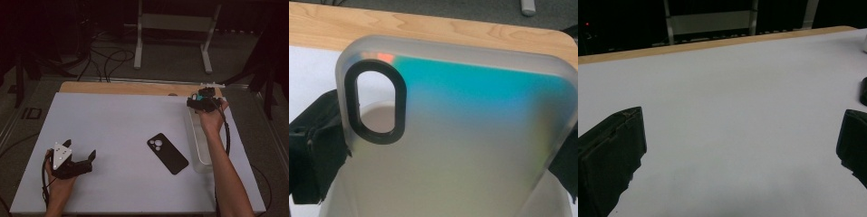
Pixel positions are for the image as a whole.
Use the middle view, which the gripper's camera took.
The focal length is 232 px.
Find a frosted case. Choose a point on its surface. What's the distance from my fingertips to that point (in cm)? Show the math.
Where the fingertips would meet: pixel (435, 102), depth: about 11.2 cm
Frosted case: pixel (468, 137), depth: about 7.2 cm
Forward = object depth - fingertip depth = 7.2 - 11.2 = -4.0 cm
Right of the fingertips: about 0.7 cm
Down from the fingertips: about 0.9 cm
Straight-line distance = sqrt(forward^2 + right^2 + down^2) = sqrt((-4.0)^2 + 0.7^2 + 0.9^2) = 4.2 cm
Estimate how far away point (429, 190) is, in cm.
8.5
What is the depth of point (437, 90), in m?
0.065
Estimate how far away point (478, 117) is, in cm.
6.8
